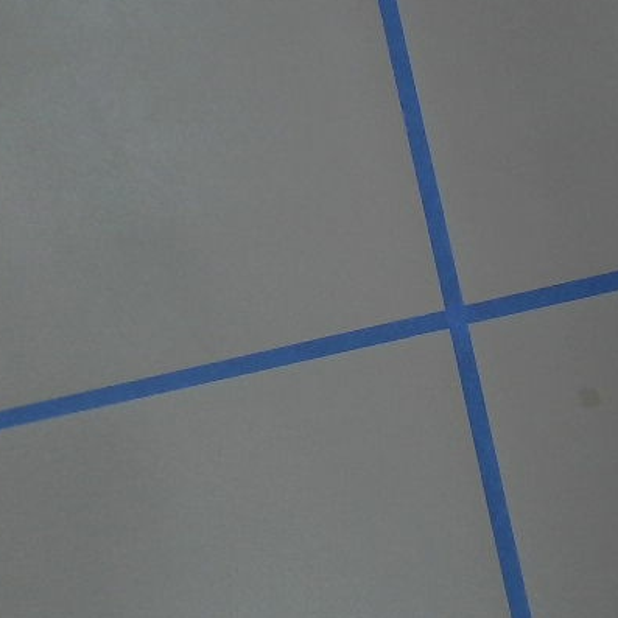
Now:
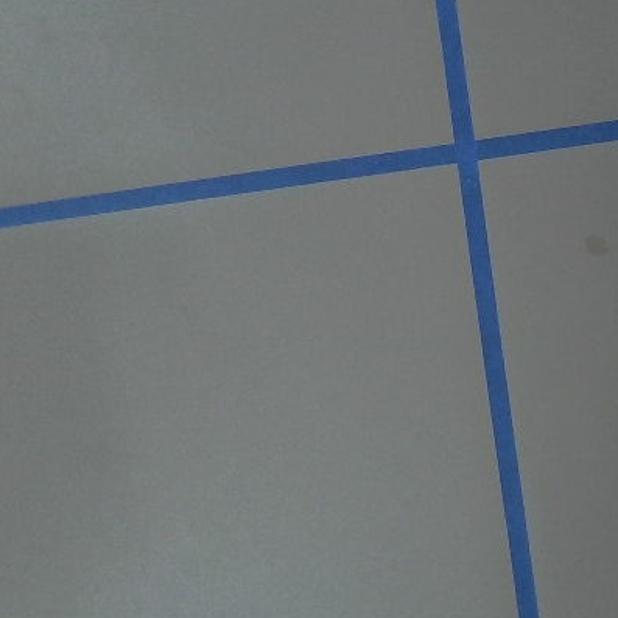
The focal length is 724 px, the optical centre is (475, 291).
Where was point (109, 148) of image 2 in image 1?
[124, 340]
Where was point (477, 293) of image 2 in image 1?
[478, 453]
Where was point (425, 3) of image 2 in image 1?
[407, 181]
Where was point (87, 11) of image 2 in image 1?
[98, 215]
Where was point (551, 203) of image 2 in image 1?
[543, 359]
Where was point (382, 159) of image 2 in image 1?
[377, 330]
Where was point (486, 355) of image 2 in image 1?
[492, 514]
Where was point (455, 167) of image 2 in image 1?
[447, 332]
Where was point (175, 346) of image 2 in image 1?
[194, 524]
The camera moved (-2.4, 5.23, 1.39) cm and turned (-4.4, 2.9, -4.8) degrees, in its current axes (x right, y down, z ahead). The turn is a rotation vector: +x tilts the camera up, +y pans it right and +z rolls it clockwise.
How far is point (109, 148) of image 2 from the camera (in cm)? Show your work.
Same point in image 1: (124, 340)
Lens distortion: small
Without the rotation = (124, 340) rotated by (4.4, -2.9, 4.8) degrees = (77, 253)
Disparity in y = 253 - 148 = 105 px
Pixels from centre = 253 - 291 = -38 px
Depth = (focal length * move down - pixels from centre * move ahead) / disparity = (724 * 5.23 - (-38) * 1.39) / 105 = (3786.52 - (-52.82)) / 105 = 3839.34 / 105 = 36.6 cm
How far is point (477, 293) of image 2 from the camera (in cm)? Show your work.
Same point in image 1: (478, 453)
Lens distortion: small
Without the rotation = (478, 453) rotated by (4.4, -2.9, 4.8) degrees = (430, 394)
Disparity in y = 394 - 293 = 101 px
Pixels from centre = 394 - 291 = 103 px
Depth = (focal length * move down - pixels from centre * move ahead) / disparity = (724 * 5.23 - 103 * 1.39) / 101 = (3786.52 - 143.17) / 101 = 3643.35 / 101 = 36.1 cm
